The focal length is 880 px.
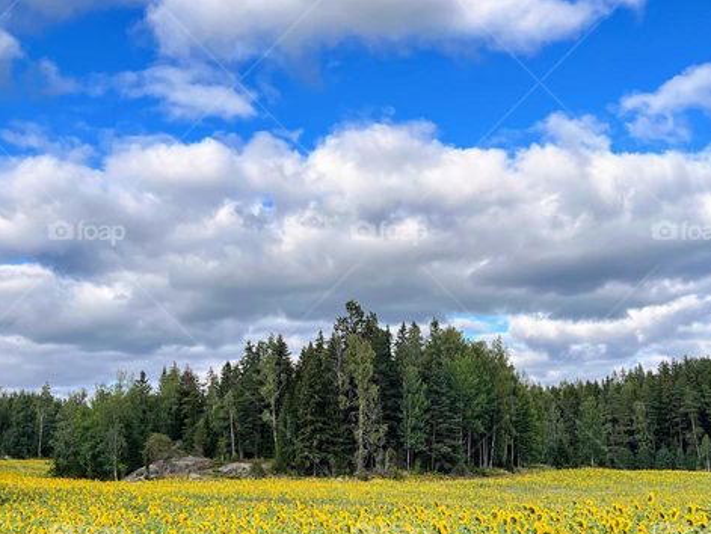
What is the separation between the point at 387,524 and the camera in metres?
12.5

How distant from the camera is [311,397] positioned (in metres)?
75.2

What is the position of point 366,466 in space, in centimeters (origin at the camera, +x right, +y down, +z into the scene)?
(94, 1764, 7586)

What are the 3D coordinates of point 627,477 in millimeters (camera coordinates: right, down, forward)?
(20320, 15802, 64435)

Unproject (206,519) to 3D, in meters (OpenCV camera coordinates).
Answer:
(-2.98, 5.06, 17.17)

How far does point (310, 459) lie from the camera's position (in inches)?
2907

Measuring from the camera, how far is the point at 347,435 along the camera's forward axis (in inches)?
2960

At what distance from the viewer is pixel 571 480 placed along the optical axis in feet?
205

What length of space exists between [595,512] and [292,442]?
216 feet

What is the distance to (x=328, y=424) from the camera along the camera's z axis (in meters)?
74.6

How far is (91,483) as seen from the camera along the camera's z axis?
162 ft

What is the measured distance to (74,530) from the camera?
50.4 feet

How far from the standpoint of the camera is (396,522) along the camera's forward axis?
44.0 feet
